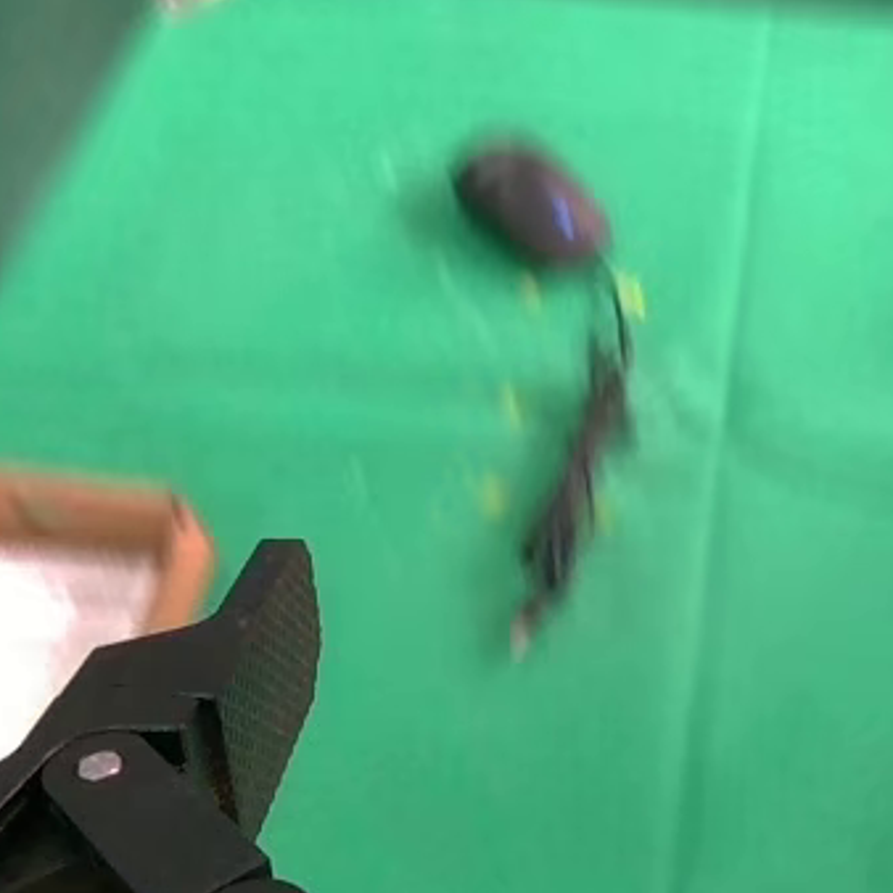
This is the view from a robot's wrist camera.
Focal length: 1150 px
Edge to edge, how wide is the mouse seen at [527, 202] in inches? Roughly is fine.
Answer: 2 in
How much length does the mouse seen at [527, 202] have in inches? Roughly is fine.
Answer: 4 in
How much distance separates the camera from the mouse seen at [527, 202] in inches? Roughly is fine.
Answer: 24 in
